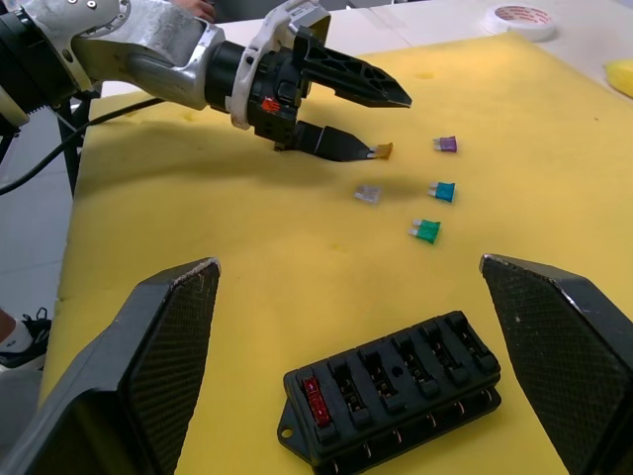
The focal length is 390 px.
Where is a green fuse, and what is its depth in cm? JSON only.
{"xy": [427, 230], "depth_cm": 26.2}
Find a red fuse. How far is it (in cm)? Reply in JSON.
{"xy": [315, 398], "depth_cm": 16.1}
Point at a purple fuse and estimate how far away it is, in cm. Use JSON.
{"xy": [445, 143], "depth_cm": 33.2}
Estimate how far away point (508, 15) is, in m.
0.589
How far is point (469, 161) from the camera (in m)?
0.319
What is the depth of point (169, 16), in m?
0.265
